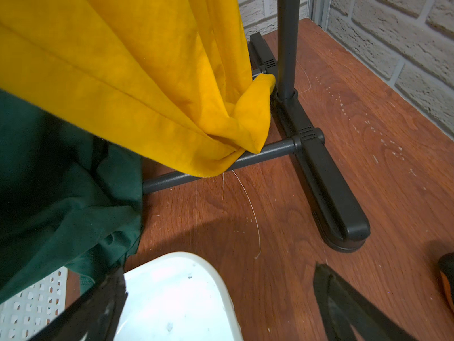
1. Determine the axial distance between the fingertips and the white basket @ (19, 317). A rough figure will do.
The white basket @ (19, 317): 4 centimeters.
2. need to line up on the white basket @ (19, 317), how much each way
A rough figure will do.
19 centimeters to the left and 11 centimeters down, then it's aligned.
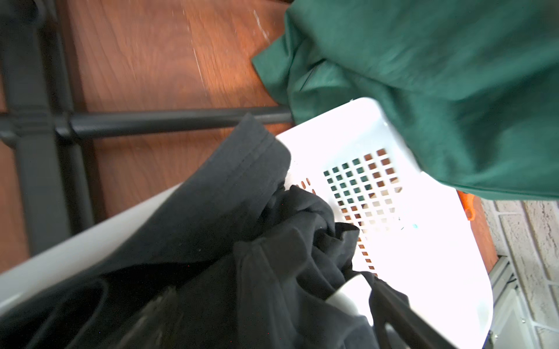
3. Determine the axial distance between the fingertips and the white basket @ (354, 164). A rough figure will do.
The white basket @ (354, 164): 14 centimeters.
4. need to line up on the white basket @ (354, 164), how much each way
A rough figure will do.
9 centimeters to the right and 0 centimeters up, then it's aligned.
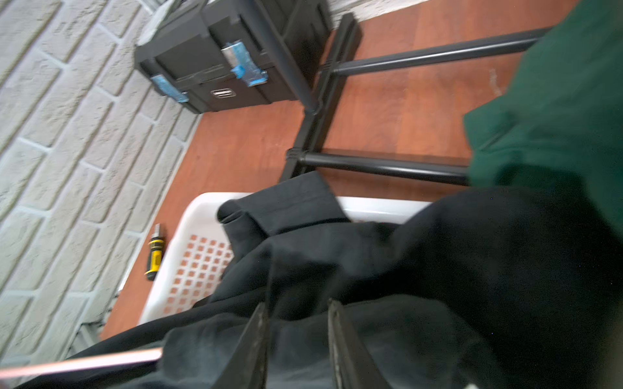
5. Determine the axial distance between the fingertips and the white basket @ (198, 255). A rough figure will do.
The white basket: 16 centimeters.
